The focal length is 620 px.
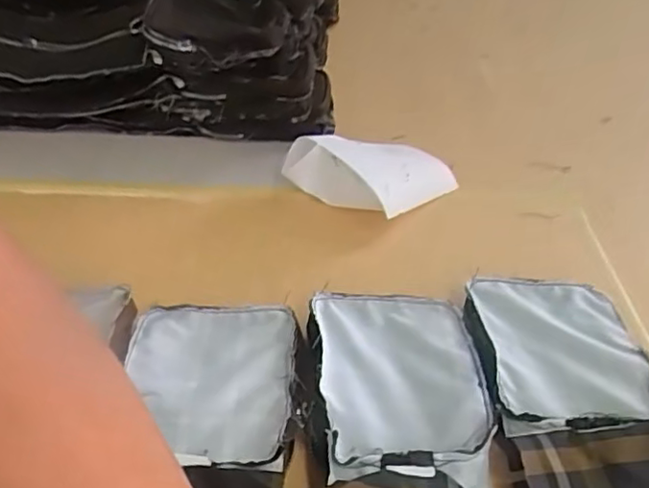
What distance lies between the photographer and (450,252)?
55.8 cm

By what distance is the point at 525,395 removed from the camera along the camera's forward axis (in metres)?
0.40

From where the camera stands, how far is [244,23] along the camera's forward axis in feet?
2.00

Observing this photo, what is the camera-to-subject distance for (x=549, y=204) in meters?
0.56

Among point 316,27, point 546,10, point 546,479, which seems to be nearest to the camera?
point 546,479

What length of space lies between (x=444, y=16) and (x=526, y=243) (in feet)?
1.49

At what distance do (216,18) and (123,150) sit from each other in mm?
163

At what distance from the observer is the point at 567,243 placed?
0.55m

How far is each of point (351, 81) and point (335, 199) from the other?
1.612ft

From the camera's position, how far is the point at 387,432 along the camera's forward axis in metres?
0.38

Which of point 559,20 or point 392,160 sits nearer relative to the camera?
point 392,160

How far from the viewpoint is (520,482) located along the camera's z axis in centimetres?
37.2

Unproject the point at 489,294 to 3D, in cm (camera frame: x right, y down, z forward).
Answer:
(12.3, 3.8, 46.4)

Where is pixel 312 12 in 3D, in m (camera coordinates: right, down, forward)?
(-0.014, -0.265, 0.713)

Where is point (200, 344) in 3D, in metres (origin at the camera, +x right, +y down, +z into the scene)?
(-0.087, 0.070, 0.435)

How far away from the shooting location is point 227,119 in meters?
0.62

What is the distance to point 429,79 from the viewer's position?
3.123 ft

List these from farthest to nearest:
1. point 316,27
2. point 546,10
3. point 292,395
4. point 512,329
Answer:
point 546,10 > point 316,27 > point 512,329 > point 292,395

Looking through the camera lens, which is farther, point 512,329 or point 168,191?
point 168,191

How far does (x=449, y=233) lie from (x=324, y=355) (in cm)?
20.6

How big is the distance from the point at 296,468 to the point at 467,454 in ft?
0.34

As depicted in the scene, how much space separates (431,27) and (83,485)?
820 mm

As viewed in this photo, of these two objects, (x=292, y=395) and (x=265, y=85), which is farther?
(x=265, y=85)
